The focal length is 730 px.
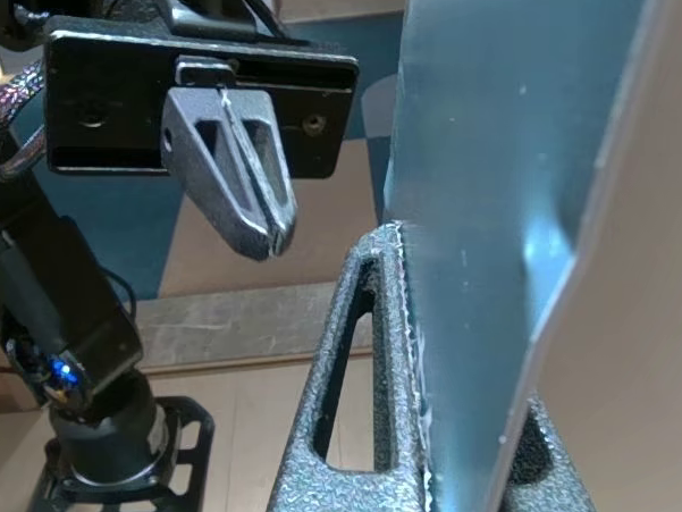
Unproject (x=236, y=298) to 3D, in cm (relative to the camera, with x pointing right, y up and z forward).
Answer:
(-19.0, -7.8, 132.8)

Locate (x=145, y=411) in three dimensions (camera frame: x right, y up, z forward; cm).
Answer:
(-15.2, -12.2, 56.4)

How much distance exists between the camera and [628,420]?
2.518 ft

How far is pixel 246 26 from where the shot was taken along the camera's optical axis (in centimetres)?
27.3

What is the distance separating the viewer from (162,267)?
1419mm

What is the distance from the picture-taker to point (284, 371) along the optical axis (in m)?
1.194

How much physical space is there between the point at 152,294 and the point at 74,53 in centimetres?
116.4

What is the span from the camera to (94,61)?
9.78 inches

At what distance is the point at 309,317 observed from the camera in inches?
49.82

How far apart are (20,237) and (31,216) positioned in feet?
0.051

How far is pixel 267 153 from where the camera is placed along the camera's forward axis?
0.743 feet

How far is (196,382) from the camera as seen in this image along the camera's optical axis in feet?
3.969

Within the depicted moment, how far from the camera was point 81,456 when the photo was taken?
1.813 ft

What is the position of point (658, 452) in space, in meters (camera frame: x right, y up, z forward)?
(0.309, -0.192, 0.703)
